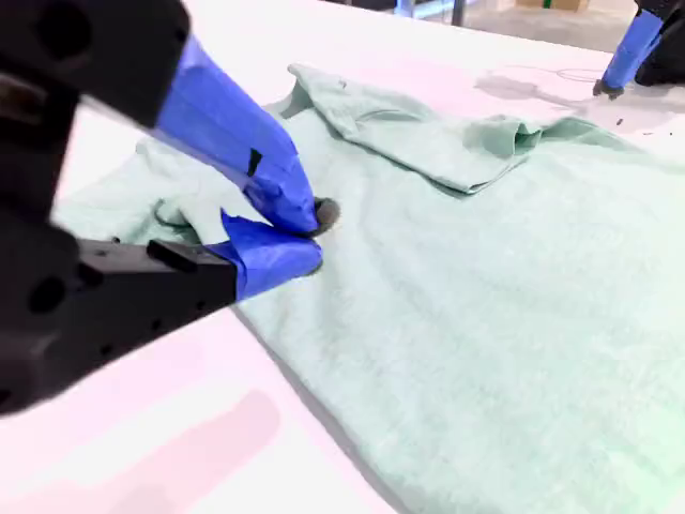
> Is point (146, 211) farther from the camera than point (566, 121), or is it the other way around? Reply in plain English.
Between point (146, 211) and point (566, 121), the one lying at greater depth is point (566, 121).
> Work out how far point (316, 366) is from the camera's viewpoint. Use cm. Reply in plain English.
The distance from the camera to point (316, 366) is 13.8cm.
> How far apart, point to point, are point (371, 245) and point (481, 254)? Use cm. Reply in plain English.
Taking depth into account, point (371, 245) and point (481, 254) are 4.3cm apart.
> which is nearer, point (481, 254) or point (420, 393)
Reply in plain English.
Looking at point (481, 254) and point (420, 393), the camera sits closer to point (420, 393).
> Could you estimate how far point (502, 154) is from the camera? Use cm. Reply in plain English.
From the viewpoint of this photo, point (502, 154) is 23.8cm away.
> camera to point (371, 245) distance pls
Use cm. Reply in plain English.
Relative to the camera, point (371, 245) sits at a depth of 18.4cm.
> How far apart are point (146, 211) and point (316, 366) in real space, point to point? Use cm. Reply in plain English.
Point (316, 366) lies at a distance from point (146, 211) of about 11.3cm.
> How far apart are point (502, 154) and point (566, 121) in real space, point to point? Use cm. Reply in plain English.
As the crow flies, point (502, 154) to point (566, 121) is 5.2cm.
